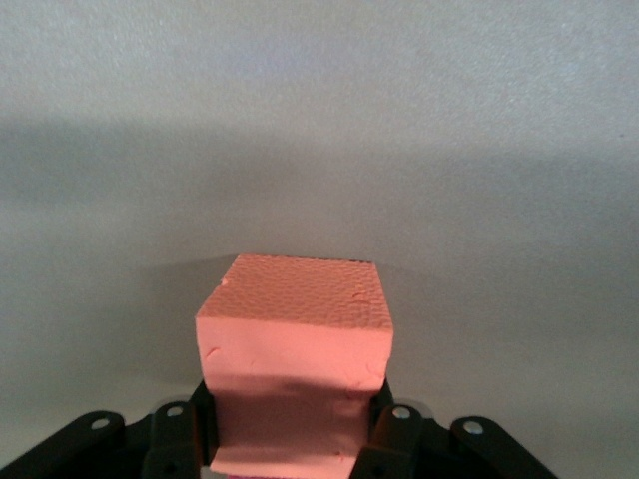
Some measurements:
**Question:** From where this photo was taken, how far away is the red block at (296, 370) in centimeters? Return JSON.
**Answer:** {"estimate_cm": 12.0}

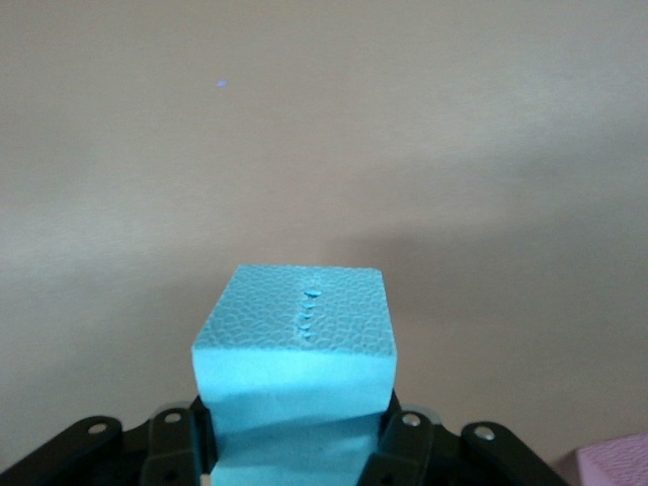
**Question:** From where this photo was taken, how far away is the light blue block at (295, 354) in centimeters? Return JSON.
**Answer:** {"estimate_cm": 11.0}

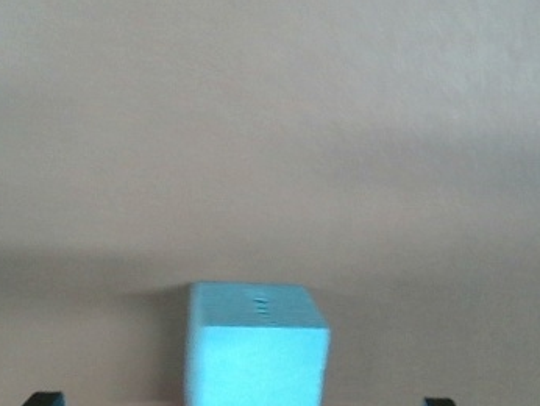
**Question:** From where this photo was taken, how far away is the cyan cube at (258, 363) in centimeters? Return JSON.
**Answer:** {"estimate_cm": 26.1}

